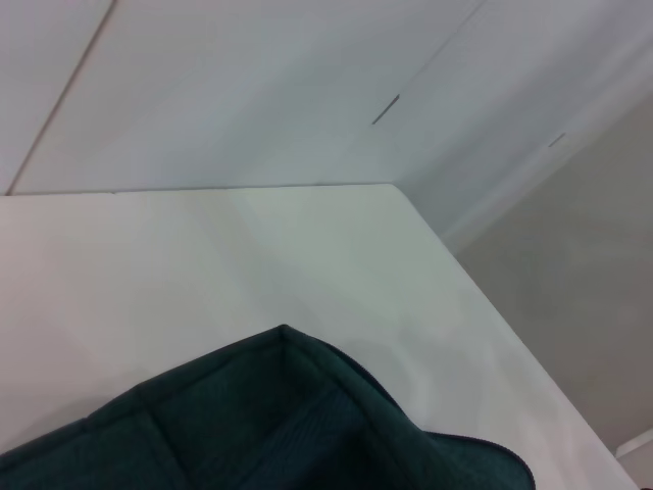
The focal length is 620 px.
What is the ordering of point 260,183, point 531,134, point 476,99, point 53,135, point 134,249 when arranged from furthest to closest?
1. point 531,134
2. point 476,99
3. point 260,183
4. point 134,249
5. point 53,135

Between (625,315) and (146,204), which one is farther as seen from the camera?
(625,315)

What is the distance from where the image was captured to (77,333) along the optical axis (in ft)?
1.334

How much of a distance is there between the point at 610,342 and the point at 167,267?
1.217 m

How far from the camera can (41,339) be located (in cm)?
38.8

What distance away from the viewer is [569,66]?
903 mm

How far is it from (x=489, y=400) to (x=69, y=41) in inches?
21.94

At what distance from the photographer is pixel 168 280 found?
1.611 feet

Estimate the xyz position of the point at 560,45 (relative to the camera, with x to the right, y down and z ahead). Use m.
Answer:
(0.310, -0.262, 0.811)

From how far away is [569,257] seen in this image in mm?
1439

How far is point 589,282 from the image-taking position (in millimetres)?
1424

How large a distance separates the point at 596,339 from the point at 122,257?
124.9 centimetres

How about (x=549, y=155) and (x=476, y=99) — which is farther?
(x=549, y=155)

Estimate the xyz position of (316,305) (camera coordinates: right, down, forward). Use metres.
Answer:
(-0.003, 0.056, 0.600)

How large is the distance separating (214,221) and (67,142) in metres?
0.174

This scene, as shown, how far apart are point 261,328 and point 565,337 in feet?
3.723

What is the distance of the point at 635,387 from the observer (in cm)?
140.4

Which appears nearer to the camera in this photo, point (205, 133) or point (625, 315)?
point (205, 133)

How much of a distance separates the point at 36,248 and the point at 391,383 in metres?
0.339

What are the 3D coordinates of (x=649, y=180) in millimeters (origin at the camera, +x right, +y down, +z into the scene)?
(702, -145, 1339)

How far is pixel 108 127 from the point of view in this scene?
43.8 centimetres

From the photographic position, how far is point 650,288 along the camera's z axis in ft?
4.476

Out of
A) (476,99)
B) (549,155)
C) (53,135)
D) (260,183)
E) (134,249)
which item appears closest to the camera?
(53,135)
